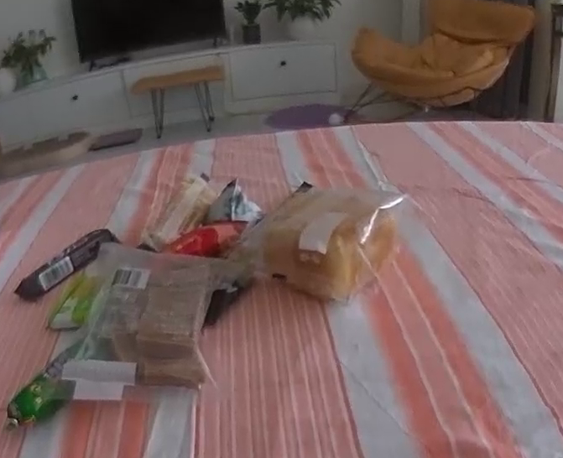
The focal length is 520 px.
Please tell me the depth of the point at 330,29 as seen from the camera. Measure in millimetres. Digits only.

2898

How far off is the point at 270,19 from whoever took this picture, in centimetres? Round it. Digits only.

284

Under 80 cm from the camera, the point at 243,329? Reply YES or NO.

YES

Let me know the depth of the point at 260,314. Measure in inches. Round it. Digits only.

14

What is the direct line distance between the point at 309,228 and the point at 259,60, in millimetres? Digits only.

2644

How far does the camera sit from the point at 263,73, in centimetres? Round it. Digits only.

283

